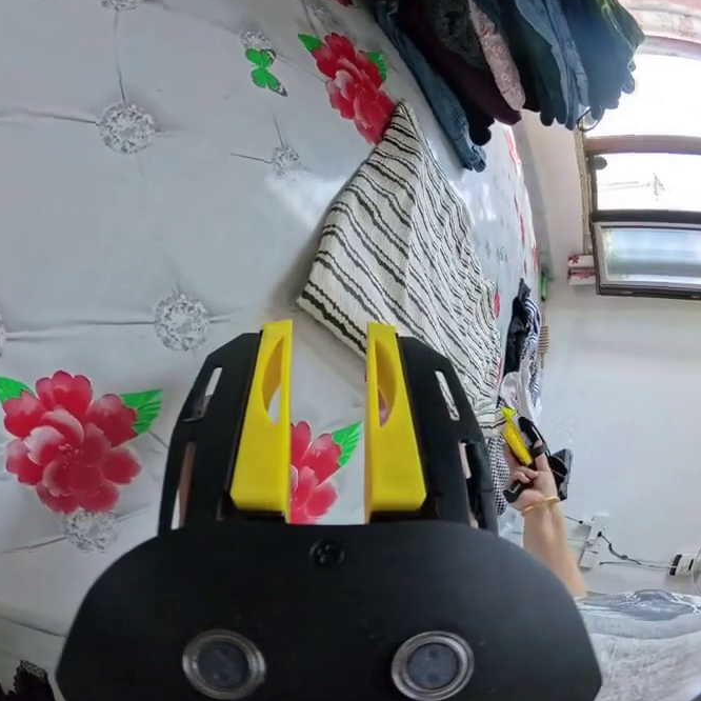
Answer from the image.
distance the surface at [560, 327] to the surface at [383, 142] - 2017 mm
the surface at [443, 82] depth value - 338 mm
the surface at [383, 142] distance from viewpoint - 268 mm
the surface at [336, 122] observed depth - 219 mm
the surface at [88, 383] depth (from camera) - 111 mm
